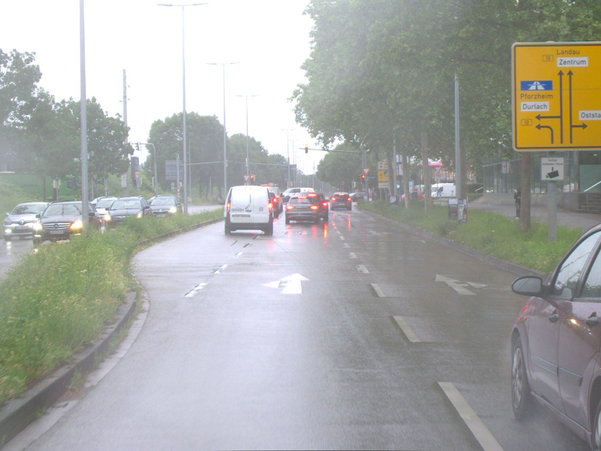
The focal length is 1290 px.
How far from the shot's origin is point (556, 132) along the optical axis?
3178 cm

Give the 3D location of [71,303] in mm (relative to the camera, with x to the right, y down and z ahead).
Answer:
(-2121, 713, 11920)

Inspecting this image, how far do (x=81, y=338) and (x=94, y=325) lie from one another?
1.26 ft

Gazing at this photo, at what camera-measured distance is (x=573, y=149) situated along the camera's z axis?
104ft

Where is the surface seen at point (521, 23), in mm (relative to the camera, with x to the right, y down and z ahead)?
(5458, -4956, 31745)

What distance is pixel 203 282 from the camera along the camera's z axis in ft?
73.0

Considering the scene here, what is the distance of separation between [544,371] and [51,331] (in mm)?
3821

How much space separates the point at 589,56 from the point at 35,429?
1002 inches

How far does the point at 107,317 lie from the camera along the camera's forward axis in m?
13.8

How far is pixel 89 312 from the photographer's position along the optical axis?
11598 mm

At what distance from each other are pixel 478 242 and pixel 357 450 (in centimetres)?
2768

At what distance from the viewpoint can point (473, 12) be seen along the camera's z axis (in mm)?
35550

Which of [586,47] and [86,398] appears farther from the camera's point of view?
[586,47]

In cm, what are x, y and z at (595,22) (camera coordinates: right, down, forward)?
(763, -522, 3326)

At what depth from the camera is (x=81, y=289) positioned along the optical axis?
14.3 metres

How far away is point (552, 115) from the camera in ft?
104

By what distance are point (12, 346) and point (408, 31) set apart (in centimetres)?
2794

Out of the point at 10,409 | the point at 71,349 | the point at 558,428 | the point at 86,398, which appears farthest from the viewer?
the point at 71,349

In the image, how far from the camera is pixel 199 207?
2363 inches

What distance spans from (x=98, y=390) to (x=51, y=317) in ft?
4.35

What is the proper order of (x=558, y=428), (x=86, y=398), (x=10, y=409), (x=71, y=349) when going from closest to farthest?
(x=558, y=428) < (x=10, y=409) < (x=86, y=398) < (x=71, y=349)

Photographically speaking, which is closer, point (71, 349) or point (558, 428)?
point (558, 428)

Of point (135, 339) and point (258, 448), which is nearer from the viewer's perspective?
point (258, 448)
